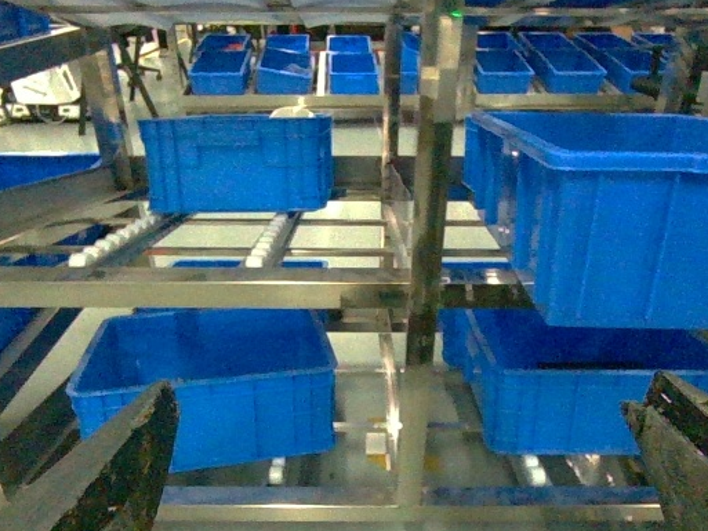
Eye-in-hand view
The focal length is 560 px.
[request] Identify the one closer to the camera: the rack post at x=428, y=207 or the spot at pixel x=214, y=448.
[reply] rack post at x=428, y=207
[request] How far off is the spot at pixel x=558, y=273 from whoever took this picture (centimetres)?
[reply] 52.1
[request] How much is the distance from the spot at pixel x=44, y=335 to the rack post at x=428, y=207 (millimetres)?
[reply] 849
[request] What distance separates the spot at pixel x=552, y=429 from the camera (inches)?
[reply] 37.9
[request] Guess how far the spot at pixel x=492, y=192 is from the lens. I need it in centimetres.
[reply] 78.5
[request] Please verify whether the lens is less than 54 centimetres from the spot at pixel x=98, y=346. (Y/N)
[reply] N
